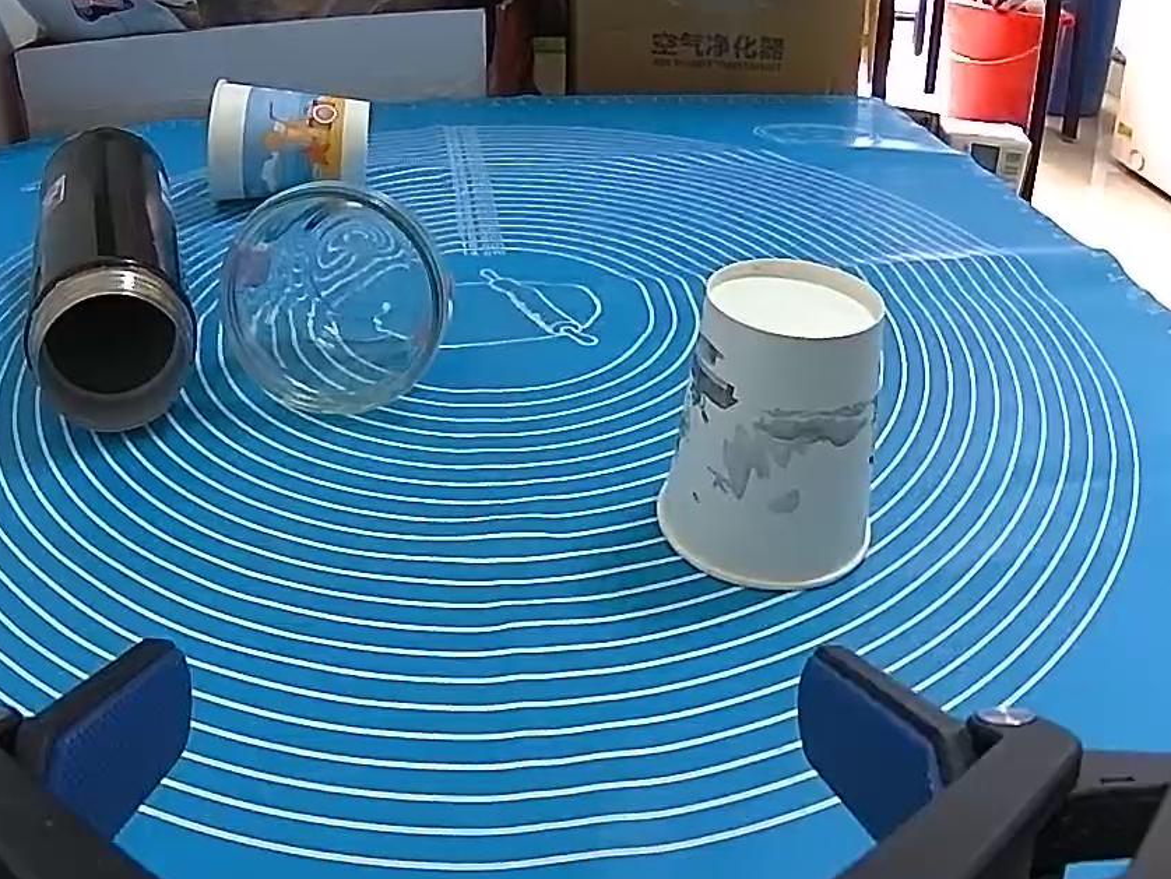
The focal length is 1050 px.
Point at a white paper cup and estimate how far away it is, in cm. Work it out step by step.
Location: (767, 495)
Endpoints: (758, 588), (782, 260)
Size in the image = √((782 - 758)² + (588 - 260)²) = 329 px
True size ≈ 9.5 cm
Depth = focal length × true size / size in the image = 1050 × 9.5 / 329 = 30.3 cm
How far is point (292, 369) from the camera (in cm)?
38.6
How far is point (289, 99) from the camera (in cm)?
54.3
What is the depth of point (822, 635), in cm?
27.9
